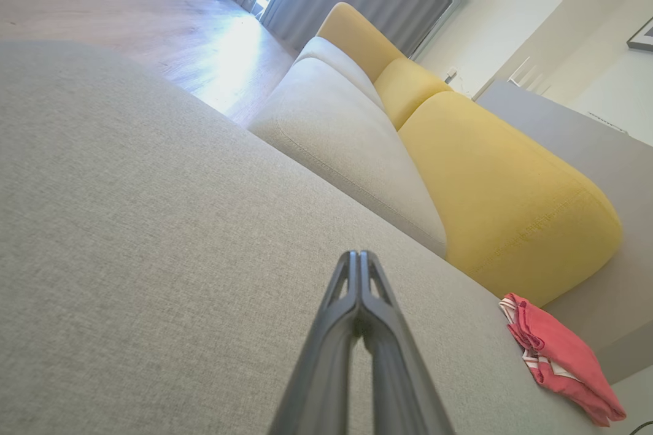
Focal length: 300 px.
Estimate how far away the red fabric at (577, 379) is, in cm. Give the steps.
Real size ≈ 22.5 cm
Opposite edges: (515, 316), (618, 420)
Size in pixels = √((618 - 515)² + (420 - 316)²) = 146 px
Depth = focal length × real size / size in pixels = 300 × 22.5 / 146 = 46.2 cm
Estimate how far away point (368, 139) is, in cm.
83.7
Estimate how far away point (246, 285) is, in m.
0.218
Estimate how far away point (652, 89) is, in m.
1.186
